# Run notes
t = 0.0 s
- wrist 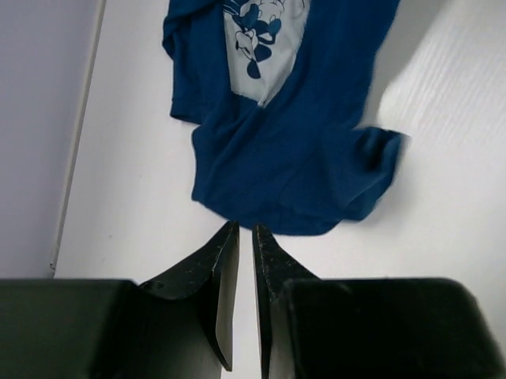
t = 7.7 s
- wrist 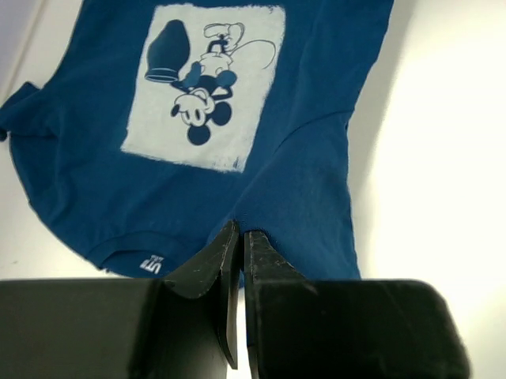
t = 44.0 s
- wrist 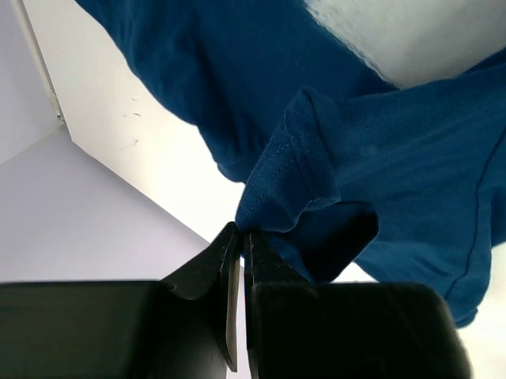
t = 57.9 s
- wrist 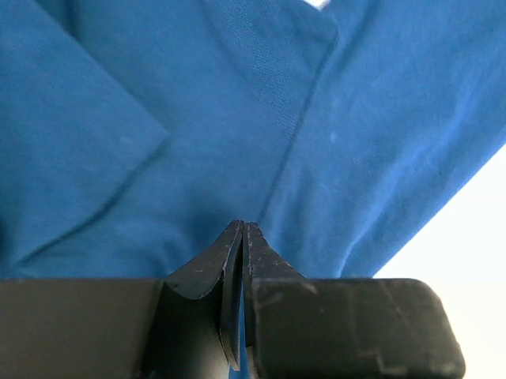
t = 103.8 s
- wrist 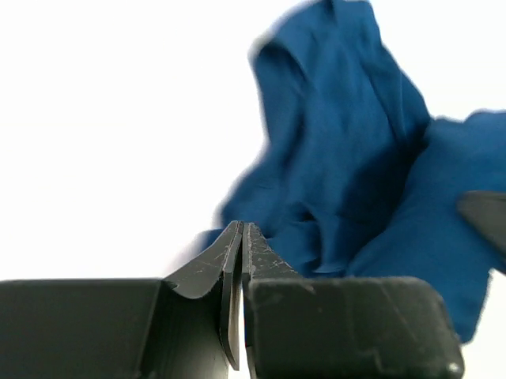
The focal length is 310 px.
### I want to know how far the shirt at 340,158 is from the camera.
0.232 m

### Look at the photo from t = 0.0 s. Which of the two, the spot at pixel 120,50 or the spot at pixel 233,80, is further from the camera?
the spot at pixel 120,50

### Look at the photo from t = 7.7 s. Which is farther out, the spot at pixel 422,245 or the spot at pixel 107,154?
the spot at pixel 107,154

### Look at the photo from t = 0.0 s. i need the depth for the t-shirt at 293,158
0.375 m

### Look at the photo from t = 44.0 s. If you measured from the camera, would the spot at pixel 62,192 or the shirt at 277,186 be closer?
the shirt at 277,186

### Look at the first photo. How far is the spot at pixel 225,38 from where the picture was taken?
0.400 m

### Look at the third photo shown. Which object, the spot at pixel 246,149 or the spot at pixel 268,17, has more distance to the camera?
the spot at pixel 246,149

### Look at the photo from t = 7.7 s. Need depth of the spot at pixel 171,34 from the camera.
0.337 m

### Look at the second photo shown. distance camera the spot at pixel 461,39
0.268 m

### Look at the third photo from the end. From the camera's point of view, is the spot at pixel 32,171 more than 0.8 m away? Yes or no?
no

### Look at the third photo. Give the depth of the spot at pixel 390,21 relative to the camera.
0.145 m

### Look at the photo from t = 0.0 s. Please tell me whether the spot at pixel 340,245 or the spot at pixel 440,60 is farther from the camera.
the spot at pixel 340,245

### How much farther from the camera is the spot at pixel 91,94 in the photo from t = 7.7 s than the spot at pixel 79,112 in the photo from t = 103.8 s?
0.216 m

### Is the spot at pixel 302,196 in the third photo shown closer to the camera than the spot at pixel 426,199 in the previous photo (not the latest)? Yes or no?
yes

